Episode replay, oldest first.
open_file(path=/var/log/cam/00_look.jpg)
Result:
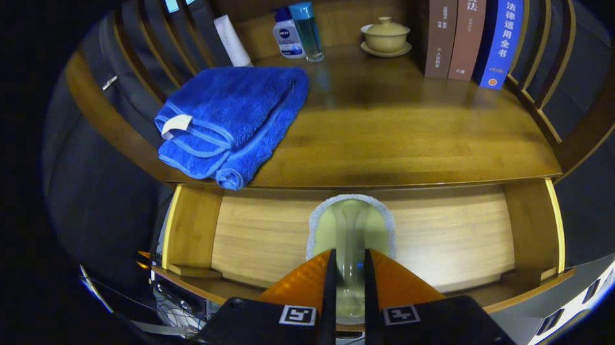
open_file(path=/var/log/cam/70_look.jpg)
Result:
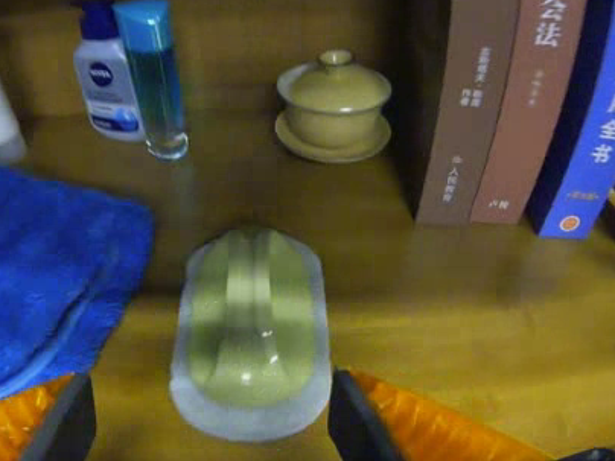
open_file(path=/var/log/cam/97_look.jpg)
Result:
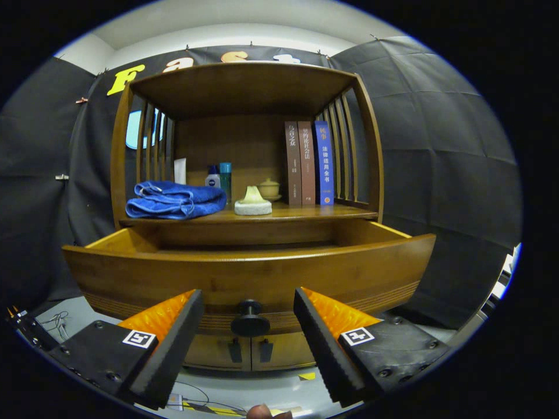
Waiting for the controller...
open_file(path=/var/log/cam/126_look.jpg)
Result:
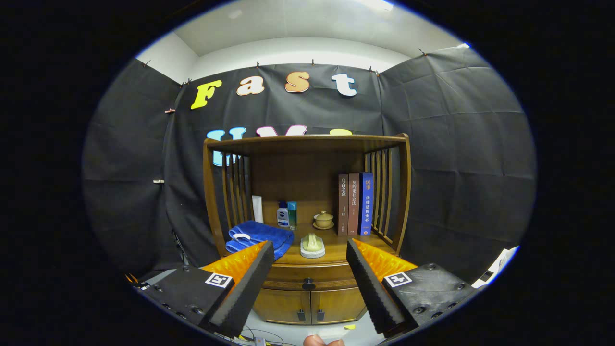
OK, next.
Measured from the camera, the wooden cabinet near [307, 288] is thirty-five centimetres away.
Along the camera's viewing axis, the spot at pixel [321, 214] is sixty-five centimetres out.
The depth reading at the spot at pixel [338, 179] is fifty-five centimetres.
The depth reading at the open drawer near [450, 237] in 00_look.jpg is twenty-three centimetres.
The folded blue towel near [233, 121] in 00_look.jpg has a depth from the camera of twenty-one centimetres.
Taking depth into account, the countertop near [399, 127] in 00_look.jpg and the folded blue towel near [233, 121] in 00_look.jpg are eighteen centimetres apart.
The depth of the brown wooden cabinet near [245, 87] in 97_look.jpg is forty centimetres.
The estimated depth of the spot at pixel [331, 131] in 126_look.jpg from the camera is one hundred nine centimetres.
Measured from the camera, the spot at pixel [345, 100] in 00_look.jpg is twenty-six centimetres away.
